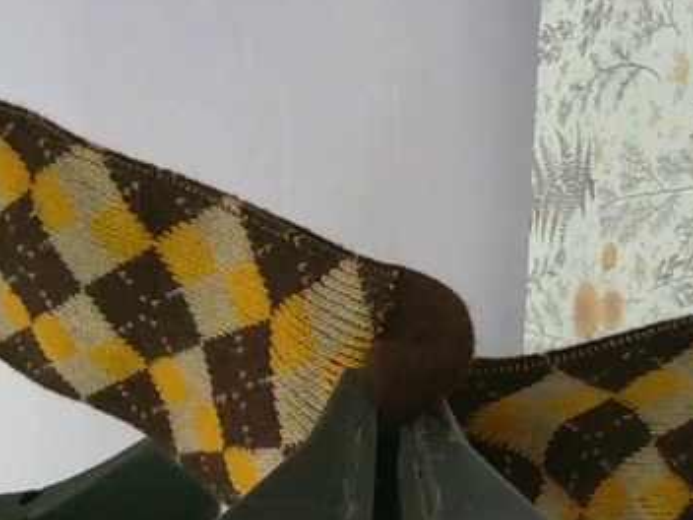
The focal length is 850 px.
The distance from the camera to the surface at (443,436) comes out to 11 centimetres.
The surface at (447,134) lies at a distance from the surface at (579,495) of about 66 centimetres.
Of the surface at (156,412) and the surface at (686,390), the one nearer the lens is the surface at (686,390).
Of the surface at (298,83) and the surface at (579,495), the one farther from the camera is the surface at (298,83).
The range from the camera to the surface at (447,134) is 79 centimetres.
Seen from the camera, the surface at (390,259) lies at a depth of 79 centimetres.
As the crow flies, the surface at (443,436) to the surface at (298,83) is 68 centimetres.
